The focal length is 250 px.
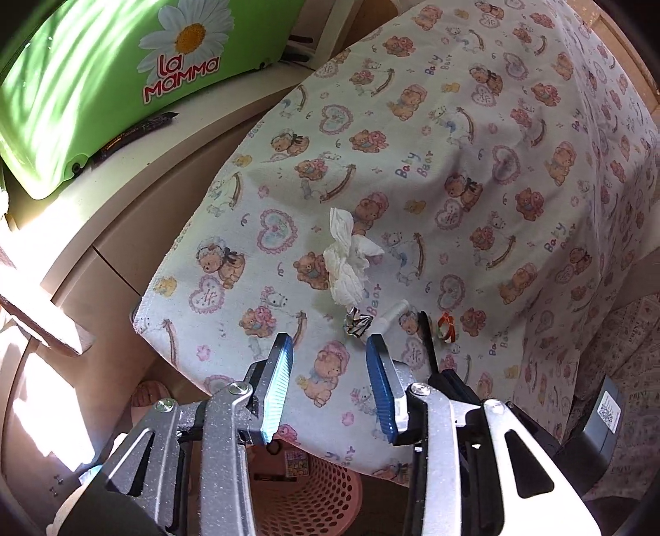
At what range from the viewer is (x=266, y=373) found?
92 millimetres

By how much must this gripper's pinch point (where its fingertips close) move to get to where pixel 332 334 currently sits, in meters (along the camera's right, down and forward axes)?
(0.004, 0.009, 0.053)

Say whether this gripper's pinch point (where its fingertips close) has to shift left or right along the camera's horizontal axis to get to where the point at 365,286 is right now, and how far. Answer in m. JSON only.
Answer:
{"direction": "right", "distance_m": 0.031}

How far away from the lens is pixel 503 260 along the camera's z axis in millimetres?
200

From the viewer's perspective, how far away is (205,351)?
0.150m

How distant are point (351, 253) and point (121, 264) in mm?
241

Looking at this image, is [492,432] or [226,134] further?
[226,134]

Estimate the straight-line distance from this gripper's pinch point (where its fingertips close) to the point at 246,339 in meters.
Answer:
0.065

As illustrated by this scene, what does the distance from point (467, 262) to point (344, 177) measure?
0.454 feet

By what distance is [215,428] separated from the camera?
0.059 meters

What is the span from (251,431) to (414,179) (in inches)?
7.64

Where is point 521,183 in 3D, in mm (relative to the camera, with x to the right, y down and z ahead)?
(174, -83, 167)

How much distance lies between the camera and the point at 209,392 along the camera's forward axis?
0.470 ft

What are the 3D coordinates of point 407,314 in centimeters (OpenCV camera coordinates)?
(6.9, 3.4, 21.1)

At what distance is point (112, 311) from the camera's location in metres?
0.222

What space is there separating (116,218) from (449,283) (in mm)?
321

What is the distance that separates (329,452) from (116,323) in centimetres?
29.6

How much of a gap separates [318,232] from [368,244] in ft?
0.138

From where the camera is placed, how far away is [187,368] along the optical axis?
0.465 feet

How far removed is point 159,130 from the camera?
0.604ft

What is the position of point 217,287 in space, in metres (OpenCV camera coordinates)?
(-0.079, 0.009, 0.169)

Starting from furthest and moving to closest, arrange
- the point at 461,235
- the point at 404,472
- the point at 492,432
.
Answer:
the point at 461,235, the point at 404,472, the point at 492,432

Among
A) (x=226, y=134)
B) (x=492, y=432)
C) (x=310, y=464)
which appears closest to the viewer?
(x=492, y=432)

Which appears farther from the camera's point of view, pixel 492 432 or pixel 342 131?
pixel 342 131

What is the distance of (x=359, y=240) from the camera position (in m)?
0.201

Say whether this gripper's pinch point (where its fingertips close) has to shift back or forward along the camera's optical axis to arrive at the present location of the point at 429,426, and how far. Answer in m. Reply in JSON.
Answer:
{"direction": "back", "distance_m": 0.069}

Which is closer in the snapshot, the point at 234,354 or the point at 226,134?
the point at 234,354
